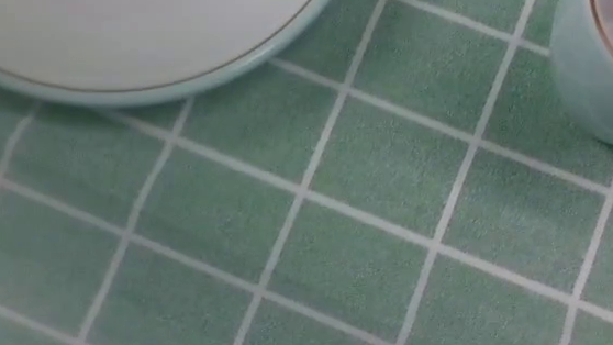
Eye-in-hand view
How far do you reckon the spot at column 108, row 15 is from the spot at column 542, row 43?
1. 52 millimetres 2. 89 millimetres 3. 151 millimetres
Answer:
3. 151 millimetres
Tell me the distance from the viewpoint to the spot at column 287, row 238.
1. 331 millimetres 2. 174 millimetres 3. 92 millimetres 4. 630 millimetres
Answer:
1. 331 millimetres
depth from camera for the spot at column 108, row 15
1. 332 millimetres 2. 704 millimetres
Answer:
1. 332 millimetres
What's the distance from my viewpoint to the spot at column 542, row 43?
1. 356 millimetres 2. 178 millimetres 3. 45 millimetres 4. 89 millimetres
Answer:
1. 356 millimetres
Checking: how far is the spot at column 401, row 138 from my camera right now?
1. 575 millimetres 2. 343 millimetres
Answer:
2. 343 millimetres
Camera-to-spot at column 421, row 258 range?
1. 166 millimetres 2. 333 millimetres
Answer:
2. 333 millimetres
